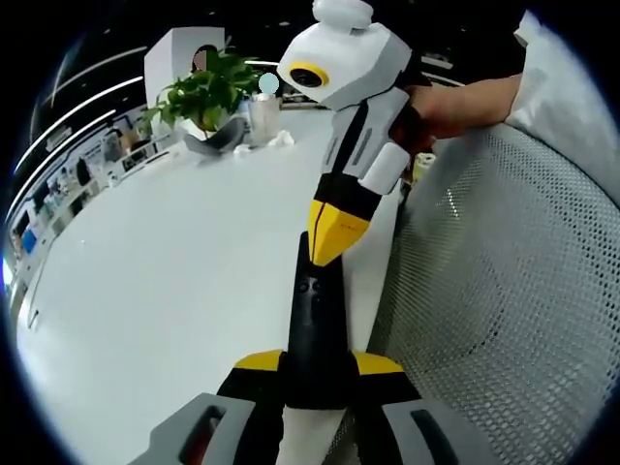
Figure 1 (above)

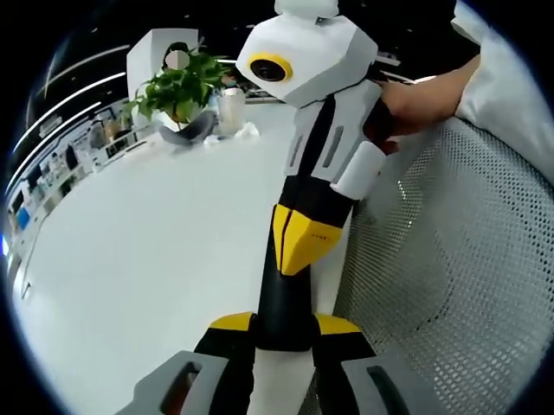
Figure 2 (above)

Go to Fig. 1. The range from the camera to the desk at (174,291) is 0.161m.
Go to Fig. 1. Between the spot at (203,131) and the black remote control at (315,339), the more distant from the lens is the spot at (203,131).
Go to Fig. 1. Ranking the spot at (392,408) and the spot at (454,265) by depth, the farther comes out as the spot at (454,265).
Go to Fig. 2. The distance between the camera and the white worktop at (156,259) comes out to 0.164m.
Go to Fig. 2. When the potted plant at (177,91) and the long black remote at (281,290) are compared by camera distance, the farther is the potted plant.
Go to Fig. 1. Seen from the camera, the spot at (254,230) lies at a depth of 0.224m.
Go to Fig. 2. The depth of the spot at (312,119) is 0.115m.
